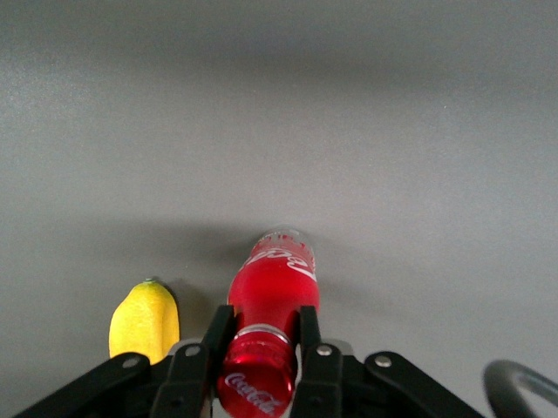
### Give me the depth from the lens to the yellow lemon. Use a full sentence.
The scene depth at the yellow lemon is 246mm.

